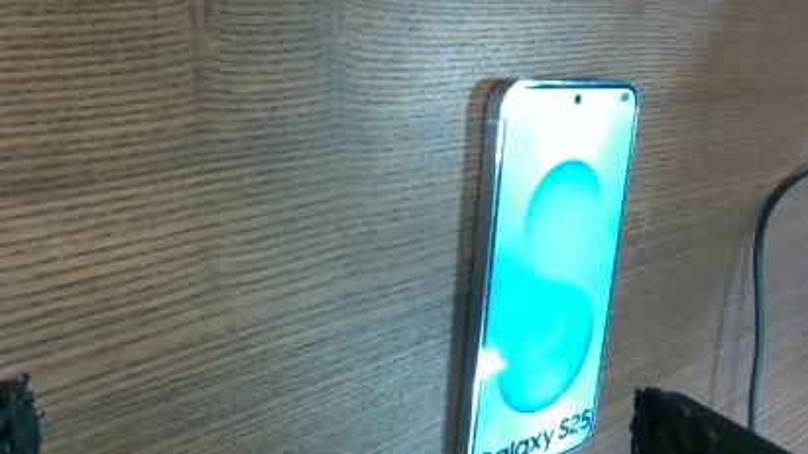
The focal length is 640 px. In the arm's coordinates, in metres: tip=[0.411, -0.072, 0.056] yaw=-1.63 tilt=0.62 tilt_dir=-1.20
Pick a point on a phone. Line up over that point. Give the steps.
Phone: at (557, 152)
Spot straight below the gripper: (182, 282)
Gap right in the picture ≈ 0.123 m
Gap up in the picture ≈ 0.024 m
Picture right, in the arm's axes = (cos(yaw), sin(yaw)) = (cos(-1.63), sin(-1.63)) = (-0.059, -0.998)
Picture up, in the arm's axes = (-sin(yaw), cos(yaw)) = (0.998, -0.059)
Move = gap right * picture right + gap up * picture up = 0.123 * (-0.059, -0.998) + 0.024 * (0.998, -0.059) = (0.017, -0.124) m
Goal = tip + move = (0.411, -0.072) + (0.017, -0.124) = (0.428, -0.196) m
Distance to move = sqrt(0.017^2 + (-0.124)^2) = 0.125 m
Lined up before the move (within 0.02 m)? 0.125 >= 0.02, so no
